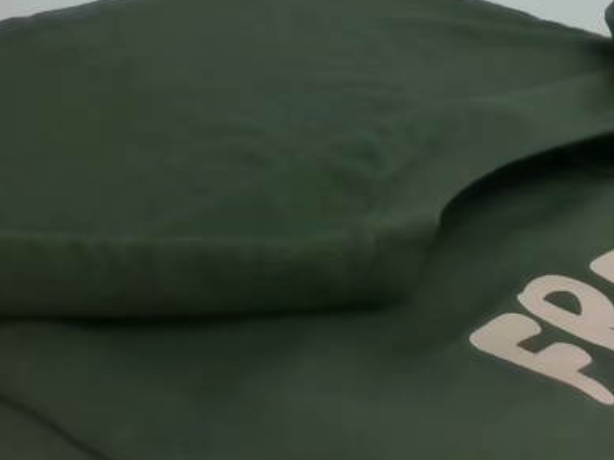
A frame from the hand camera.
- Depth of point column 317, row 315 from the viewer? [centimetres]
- 31.7 centimetres
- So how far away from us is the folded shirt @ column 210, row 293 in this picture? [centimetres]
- 30.0 centimetres
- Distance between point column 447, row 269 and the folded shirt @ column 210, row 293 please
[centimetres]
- 9.8 centimetres
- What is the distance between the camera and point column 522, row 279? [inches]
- 14.0 inches
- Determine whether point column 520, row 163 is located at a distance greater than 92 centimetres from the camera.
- no
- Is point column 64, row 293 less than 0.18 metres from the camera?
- no
